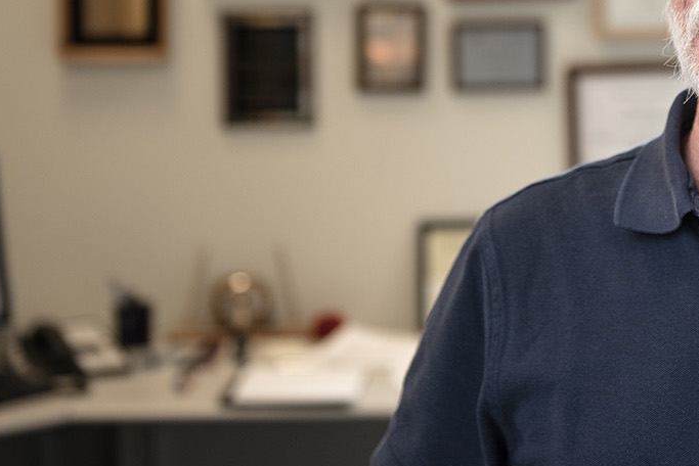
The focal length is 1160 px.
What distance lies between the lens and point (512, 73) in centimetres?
291

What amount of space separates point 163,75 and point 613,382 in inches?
83.2

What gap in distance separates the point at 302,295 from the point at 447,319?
1.85 m

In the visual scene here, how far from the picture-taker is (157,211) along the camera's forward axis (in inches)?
121

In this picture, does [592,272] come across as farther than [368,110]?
No

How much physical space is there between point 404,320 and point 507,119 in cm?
59

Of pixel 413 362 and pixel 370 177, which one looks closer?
pixel 413 362

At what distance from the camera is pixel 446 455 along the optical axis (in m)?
1.24

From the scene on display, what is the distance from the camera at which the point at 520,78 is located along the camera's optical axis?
291cm

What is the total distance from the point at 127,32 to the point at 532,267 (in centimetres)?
202

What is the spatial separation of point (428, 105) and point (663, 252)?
1865 millimetres

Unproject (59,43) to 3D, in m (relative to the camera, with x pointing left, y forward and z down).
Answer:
(0.72, 3.02, -0.48)

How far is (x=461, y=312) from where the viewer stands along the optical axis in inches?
48.0

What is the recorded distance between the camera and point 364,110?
299cm

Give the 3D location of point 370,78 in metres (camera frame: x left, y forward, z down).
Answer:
(-0.05, 2.95, -0.39)

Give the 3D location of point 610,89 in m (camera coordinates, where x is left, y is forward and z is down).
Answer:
(-0.66, 2.88, -0.36)

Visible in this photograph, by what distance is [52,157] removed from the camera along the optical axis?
3084 mm

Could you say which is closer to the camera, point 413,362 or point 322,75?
point 413,362

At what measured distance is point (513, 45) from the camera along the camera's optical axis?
291cm

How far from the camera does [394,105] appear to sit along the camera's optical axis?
9.78 ft

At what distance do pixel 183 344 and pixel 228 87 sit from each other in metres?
0.66
